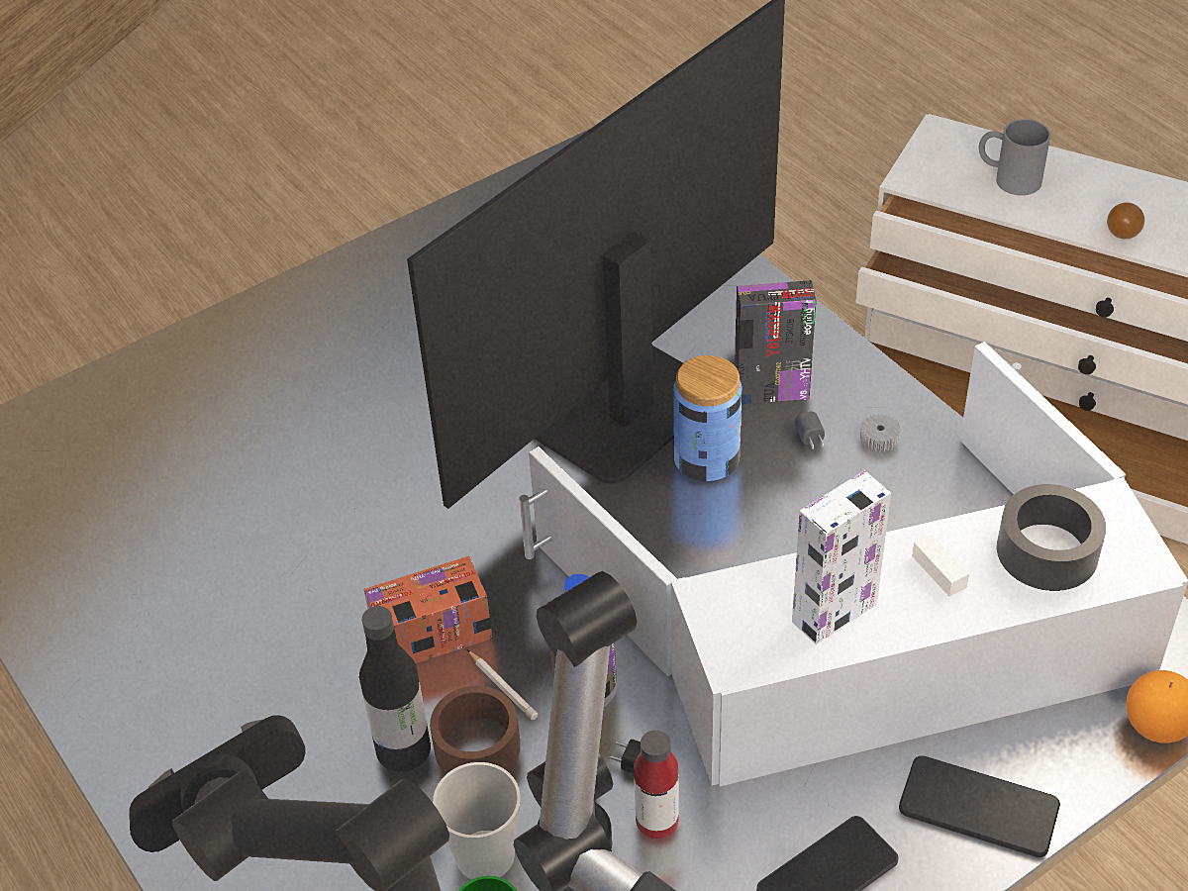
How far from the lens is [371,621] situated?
179.0cm

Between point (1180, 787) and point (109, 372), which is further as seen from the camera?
point (1180, 787)

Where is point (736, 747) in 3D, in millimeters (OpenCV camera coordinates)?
(147, 314, 1867)

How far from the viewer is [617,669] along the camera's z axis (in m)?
2.022

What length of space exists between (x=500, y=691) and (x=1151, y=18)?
2649mm

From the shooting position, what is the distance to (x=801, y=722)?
73.38 inches

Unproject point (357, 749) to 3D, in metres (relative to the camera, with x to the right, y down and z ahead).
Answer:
(-0.257, 0.332, 1.961)

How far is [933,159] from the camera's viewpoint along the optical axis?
2968mm

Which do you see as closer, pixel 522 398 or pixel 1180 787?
pixel 522 398

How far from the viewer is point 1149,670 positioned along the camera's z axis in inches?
77.55

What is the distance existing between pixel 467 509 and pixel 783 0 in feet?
2.342

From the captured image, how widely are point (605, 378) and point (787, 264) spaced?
129.3cm

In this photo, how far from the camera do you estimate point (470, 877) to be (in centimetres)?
184.4

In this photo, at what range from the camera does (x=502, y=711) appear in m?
1.952

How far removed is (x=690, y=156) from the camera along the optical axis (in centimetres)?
212.8

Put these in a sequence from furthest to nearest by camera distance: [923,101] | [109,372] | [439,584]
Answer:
1. [923,101]
2. [109,372]
3. [439,584]

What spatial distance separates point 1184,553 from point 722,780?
131.7 cm
